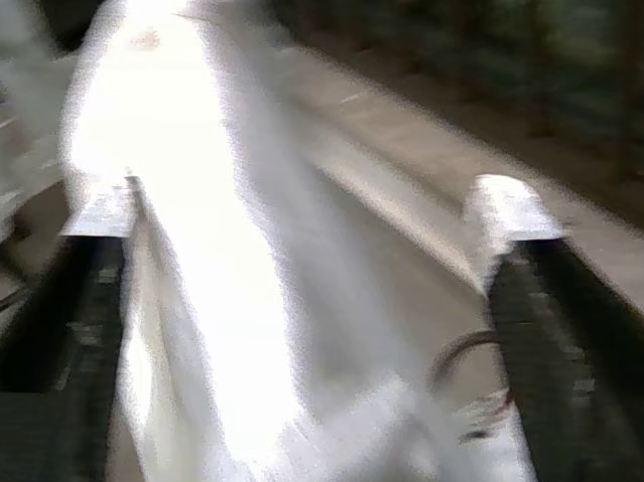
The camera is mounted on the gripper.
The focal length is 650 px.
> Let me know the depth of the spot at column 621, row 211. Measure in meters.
I'd estimate 0.806 meters.
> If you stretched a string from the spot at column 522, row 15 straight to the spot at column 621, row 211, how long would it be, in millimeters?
I'd say 262 millimeters.
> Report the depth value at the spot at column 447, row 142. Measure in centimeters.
I'd estimate 99.7 centimeters.
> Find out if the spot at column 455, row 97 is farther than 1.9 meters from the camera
No.
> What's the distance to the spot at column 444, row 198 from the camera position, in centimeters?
Estimated at 96.6 centimeters.
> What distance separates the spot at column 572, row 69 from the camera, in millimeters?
That's 797 millimeters.
